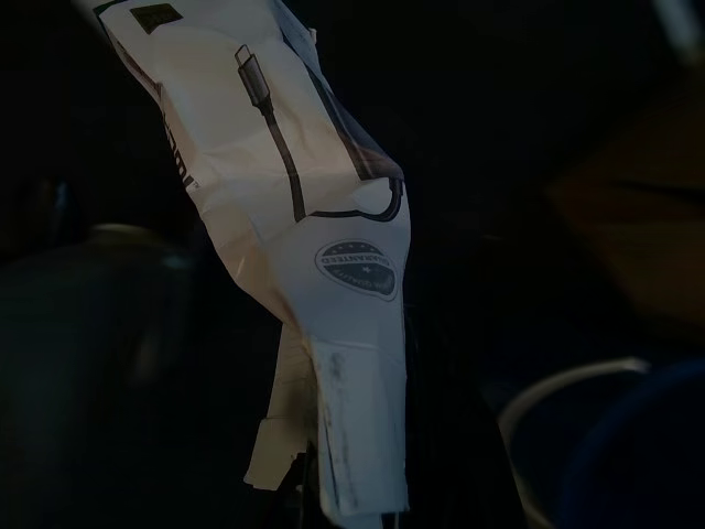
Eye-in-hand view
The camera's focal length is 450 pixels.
Operator: Tell me if the spot at pixel <251, 237> is farther away than the spot at pixel <143, 51>. Answer yes or no.
Robot: no
Operator: For this image, determine the depth of the spot at pixel <302, 200>. Give it in centimetres. Roughly is fine.
Robot: Roughly 10cm from the viewpoint.
Operator: Which is closer: the spot at pixel <269, 121>, the spot at pixel <381, 460>?
Robot: Going with the spot at pixel <381, 460>.
